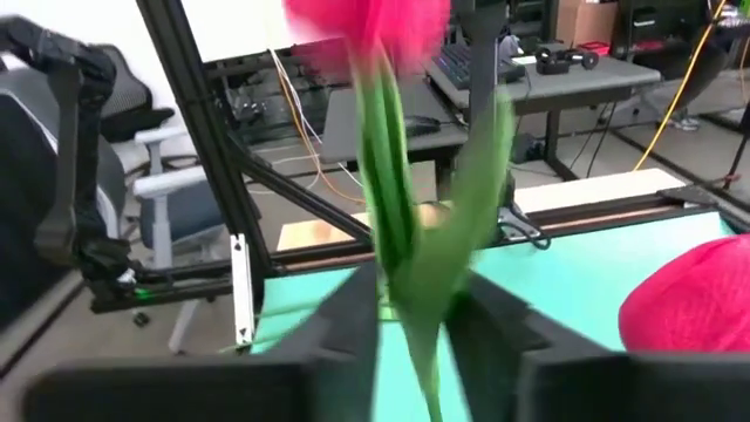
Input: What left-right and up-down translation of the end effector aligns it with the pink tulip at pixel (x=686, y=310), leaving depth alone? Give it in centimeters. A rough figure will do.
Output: right: 7 centimetres and down: 0 centimetres
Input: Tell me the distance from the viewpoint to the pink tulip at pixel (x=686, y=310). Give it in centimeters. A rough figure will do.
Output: roughly 9 centimetres
